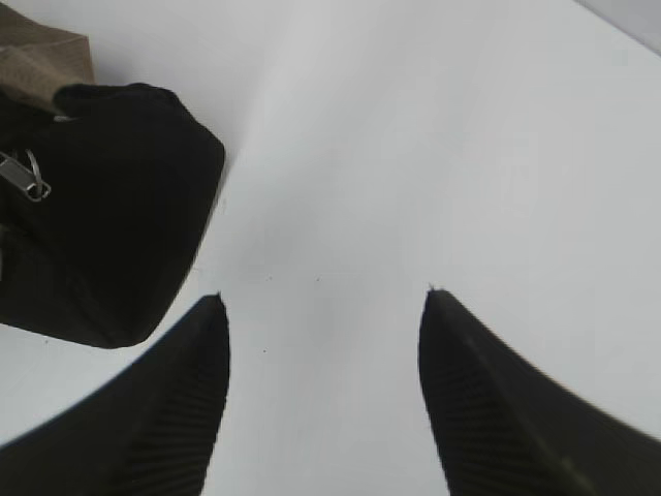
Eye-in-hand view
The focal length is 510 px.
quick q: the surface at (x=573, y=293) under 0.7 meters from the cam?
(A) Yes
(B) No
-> A
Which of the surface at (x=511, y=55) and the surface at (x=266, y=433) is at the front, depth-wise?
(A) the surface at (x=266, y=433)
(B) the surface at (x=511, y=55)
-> A
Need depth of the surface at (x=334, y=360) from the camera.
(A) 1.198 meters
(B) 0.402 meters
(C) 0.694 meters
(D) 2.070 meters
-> B
